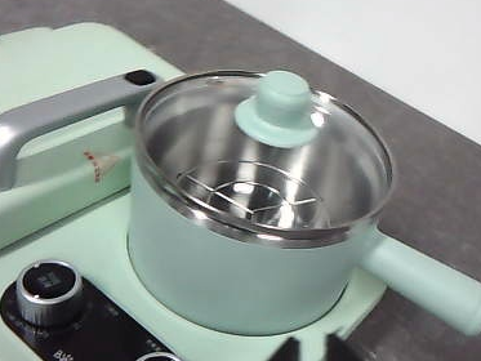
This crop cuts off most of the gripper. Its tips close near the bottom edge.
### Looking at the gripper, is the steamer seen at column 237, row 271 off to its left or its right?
left

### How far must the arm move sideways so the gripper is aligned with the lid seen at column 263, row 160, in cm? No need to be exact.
3 centimeters left

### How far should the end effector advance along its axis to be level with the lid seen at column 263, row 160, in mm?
288 millimeters

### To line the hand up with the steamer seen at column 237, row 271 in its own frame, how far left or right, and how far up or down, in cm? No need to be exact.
4 centimeters left; 7 centimeters down

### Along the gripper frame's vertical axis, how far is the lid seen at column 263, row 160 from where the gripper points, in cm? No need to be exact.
4 centimeters down

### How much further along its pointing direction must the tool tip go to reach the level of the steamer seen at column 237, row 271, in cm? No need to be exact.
18 centimeters

